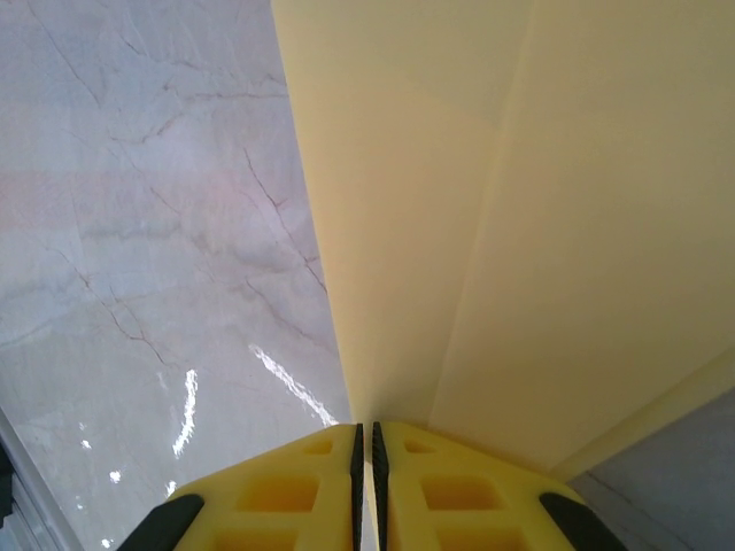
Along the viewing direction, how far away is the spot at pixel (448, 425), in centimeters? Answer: 8.4 centimeters
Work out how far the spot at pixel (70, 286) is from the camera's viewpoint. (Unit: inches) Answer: 7.0 inches
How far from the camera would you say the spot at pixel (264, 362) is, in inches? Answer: 4.4 inches
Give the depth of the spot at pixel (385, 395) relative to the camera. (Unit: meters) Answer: 0.092 meters
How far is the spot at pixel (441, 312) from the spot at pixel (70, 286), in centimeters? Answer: 16.1 centimeters
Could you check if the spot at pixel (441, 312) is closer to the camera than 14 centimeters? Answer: yes
